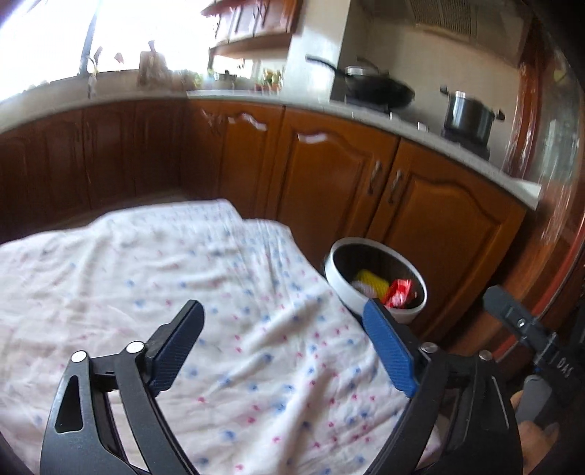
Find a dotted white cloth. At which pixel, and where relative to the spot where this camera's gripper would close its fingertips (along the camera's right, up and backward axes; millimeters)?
(182, 274), offset (-149, -17, -183)

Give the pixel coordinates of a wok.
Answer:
(380, 87)

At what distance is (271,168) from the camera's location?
35.69 inches

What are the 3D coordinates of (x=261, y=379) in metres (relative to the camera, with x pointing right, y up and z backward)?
(-0.021, -0.149, -0.209)

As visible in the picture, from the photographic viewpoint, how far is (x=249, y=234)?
1.437 feet

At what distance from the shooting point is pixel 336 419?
17.5 centimetres

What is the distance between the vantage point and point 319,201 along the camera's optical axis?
0.799 metres

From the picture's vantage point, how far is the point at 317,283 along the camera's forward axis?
1.130ft

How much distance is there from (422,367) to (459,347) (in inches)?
31.77

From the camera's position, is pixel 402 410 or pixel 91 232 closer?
pixel 402 410

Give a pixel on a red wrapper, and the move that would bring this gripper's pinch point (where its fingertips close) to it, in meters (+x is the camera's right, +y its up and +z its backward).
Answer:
(398, 292), offset (0.212, -0.060, -0.234)

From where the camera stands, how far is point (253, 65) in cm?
143.4

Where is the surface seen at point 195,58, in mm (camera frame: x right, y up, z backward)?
(-810, 1708, -1490)

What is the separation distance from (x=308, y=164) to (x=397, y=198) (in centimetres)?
34.2

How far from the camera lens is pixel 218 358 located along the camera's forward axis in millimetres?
220

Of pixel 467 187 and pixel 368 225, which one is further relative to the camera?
pixel 368 225

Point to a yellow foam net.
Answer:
[369, 283]

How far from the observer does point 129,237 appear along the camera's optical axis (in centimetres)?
34.9

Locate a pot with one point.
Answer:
(467, 113)

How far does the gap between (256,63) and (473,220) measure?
5.992 ft

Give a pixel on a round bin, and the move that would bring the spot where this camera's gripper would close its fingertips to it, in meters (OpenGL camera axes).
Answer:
(335,281), offset (0.082, -0.029, -0.209)

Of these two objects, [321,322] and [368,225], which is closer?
[321,322]

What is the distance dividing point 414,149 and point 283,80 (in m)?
0.900
